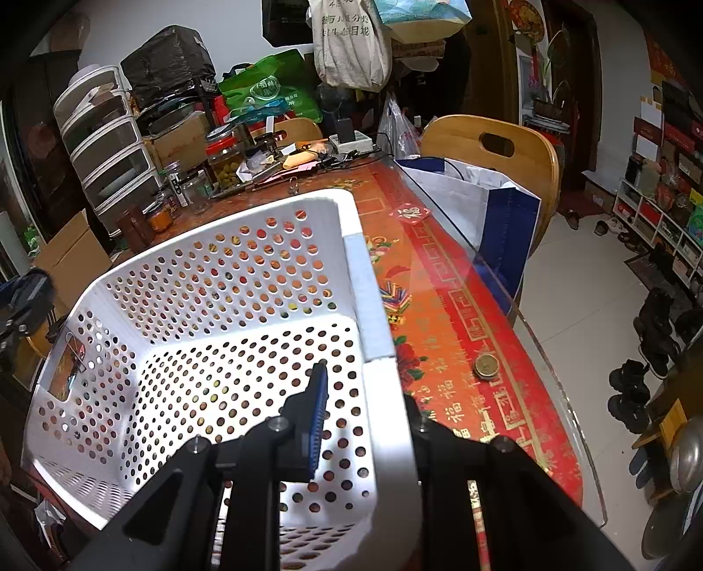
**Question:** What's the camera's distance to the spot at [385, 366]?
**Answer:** 3.3in

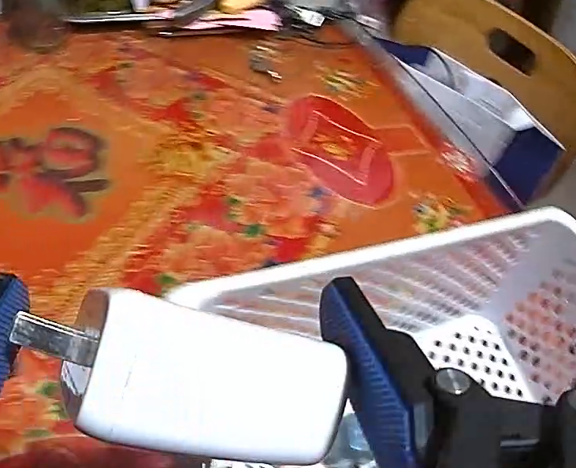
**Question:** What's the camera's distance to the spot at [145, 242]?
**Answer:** 15.3in

